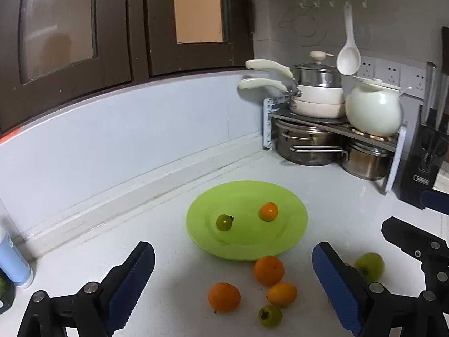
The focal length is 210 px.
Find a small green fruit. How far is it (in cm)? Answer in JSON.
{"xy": [370, 267], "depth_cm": 22.8}
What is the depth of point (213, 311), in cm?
24.1
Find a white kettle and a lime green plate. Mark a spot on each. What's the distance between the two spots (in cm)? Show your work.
White kettle: at (372, 104), depth: about 36.4 cm
Lime green plate: at (252, 238), depth: about 34.7 cm
Difference in the image plane: about 37.9 cm
Depth difference = 36.4 - 34.7 = 1.7 cm
Distance = sqrt(difference in the image plane^2 + depth difference^2) = sqrt(37.9^2 + 1.7^2) = 37.9 cm
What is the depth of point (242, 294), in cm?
26.2
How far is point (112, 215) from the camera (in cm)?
40.3
